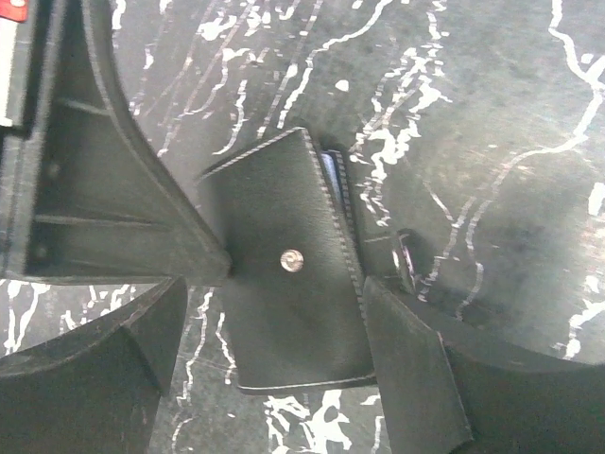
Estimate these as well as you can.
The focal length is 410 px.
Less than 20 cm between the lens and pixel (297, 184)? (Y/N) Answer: Y.
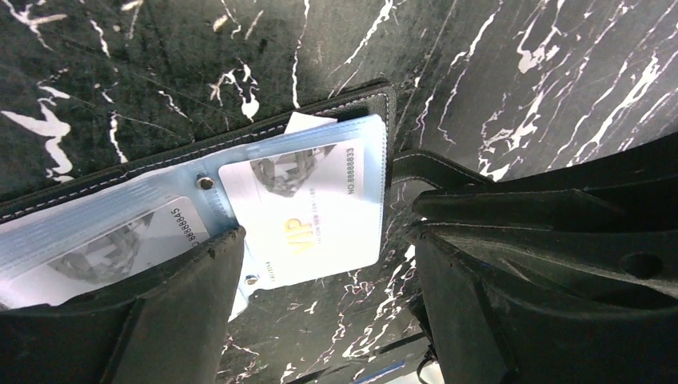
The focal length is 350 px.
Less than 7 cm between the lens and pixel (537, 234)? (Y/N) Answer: N.
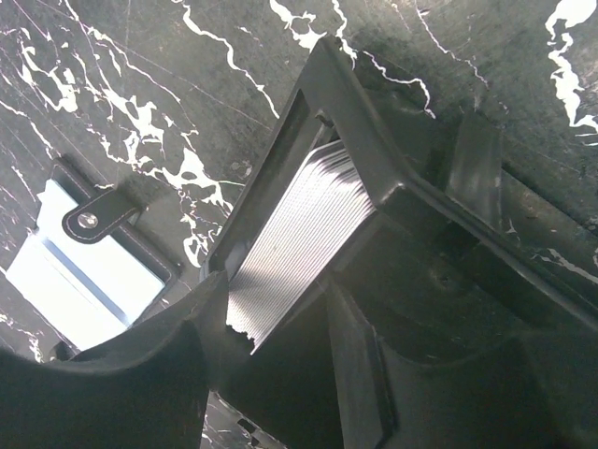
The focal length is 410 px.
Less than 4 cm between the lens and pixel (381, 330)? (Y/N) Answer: N.
